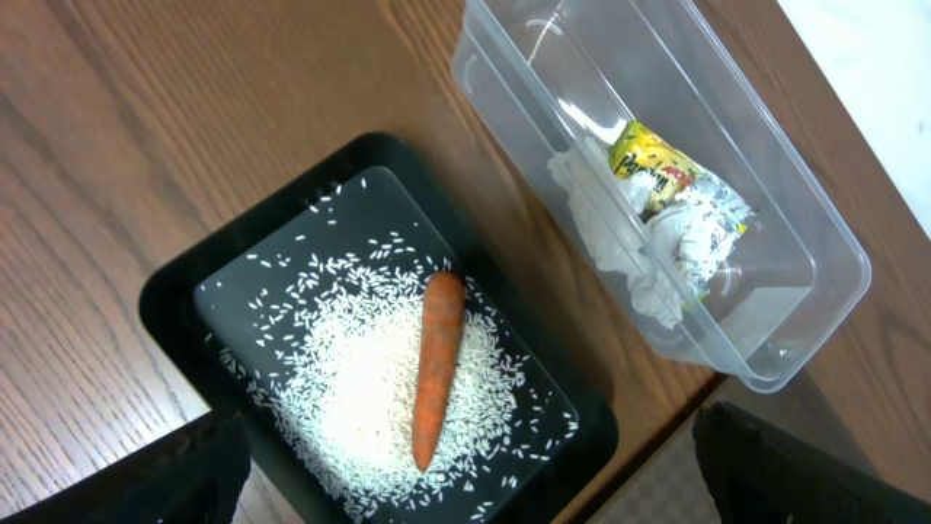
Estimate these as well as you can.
With respect to the gripper tips, the lateral displacement of the black tray near (179,313) is seven inches left.
Relative to my fingers, the carrot near (444,296) is on my left.
The distance between the lens and the carrot near (444,296) is twelve inches.
Along where the gripper points, the separation between its tips and the black tray near (179,313) is seven inches.
